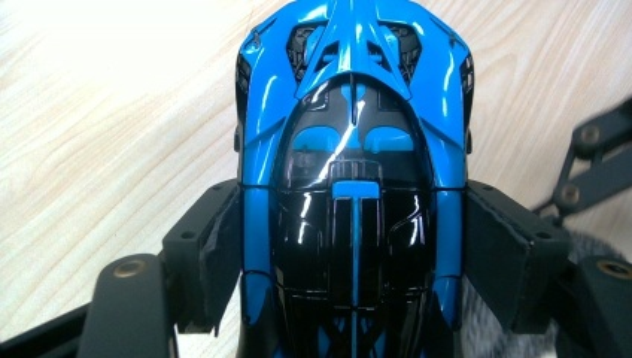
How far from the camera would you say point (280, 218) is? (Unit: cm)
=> 7.8 cm
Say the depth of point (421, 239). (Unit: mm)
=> 78 mm
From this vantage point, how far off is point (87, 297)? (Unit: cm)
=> 17.2 cm
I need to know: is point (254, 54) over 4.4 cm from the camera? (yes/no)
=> yes
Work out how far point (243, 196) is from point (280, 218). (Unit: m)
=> 0.012 m
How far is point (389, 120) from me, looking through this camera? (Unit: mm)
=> 81 mm
